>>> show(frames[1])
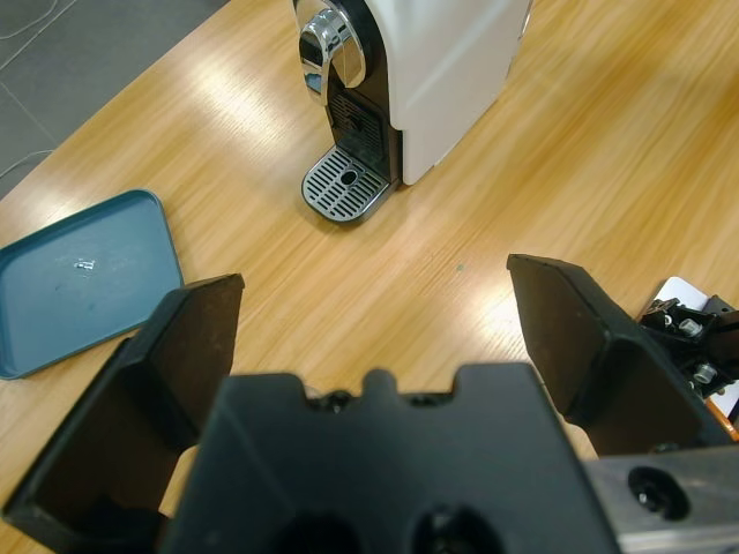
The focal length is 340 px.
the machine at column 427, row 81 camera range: 27.4cm.
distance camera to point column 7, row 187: 136.5cm.
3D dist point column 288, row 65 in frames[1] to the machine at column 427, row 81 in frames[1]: 28.7cm.
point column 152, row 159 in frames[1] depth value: 43.9cm.
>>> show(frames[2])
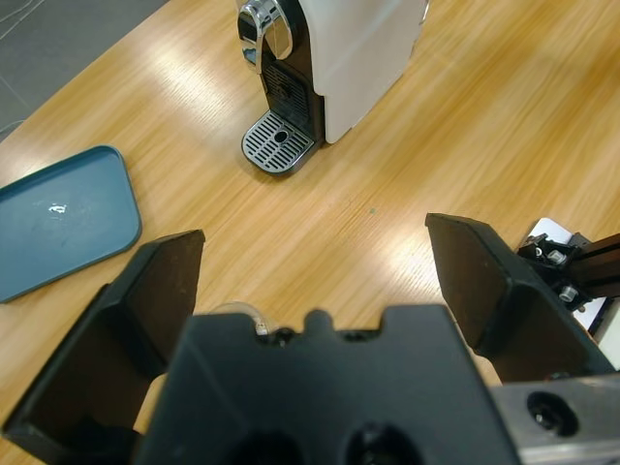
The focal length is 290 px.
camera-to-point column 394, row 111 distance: 41.8cm.
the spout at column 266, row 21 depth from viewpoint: 23.8cm.
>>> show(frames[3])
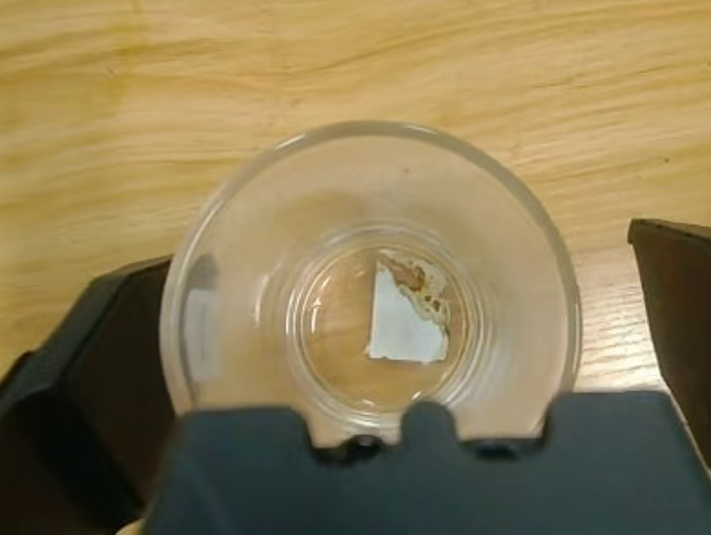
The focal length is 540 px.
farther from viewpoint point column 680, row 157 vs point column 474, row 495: Point column 680, row 157.
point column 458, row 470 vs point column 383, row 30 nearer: Point column 458, row 470.
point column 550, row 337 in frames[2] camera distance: 6.6cm.
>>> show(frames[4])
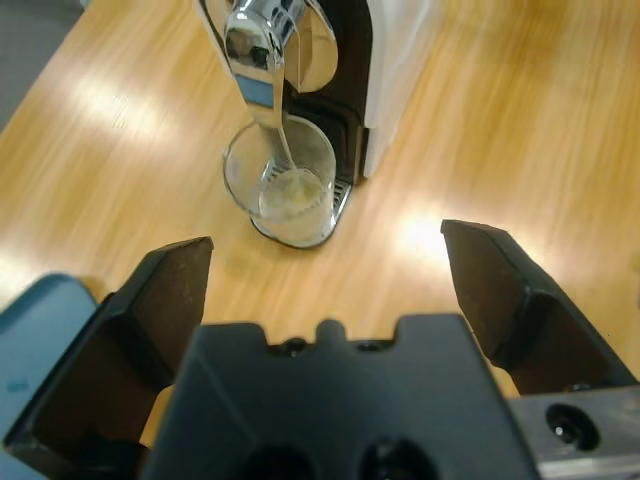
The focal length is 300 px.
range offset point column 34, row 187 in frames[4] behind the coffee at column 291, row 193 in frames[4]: 11.5cm.
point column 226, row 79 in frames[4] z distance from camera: 33.0cm.
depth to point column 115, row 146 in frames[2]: 42.4cm.
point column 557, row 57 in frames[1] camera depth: 43.5cm.
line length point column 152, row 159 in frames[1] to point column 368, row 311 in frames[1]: 34.6cm.
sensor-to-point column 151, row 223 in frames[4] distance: 30.2cm.
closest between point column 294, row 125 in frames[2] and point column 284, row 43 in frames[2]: Point column 284, row 43 in frames[2].
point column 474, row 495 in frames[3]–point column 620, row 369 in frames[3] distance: 14.3cm.
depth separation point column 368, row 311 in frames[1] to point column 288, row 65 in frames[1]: 9.8cm.
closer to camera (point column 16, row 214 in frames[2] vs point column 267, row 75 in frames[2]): Point column 267, row 75 in frames[2].
